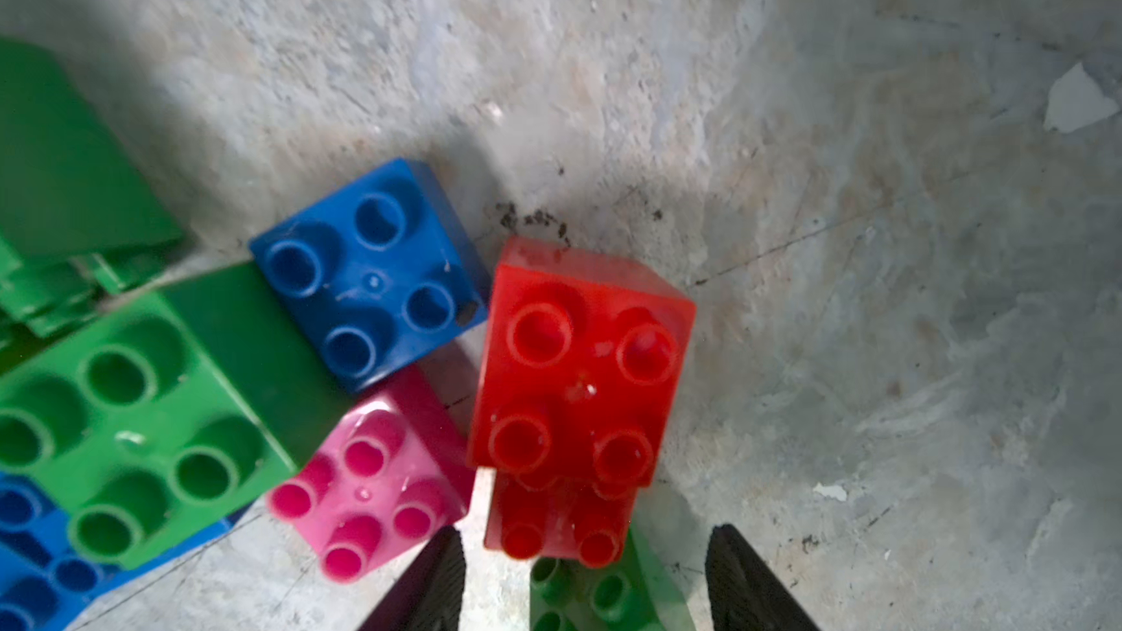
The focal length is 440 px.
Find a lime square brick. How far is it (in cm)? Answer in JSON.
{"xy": [182, 404], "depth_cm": 6.0}
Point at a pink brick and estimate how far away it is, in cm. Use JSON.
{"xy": [385, 485], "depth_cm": 9.0}
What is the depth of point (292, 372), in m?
0.072
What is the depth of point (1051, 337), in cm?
12.4
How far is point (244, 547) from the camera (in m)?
0.109
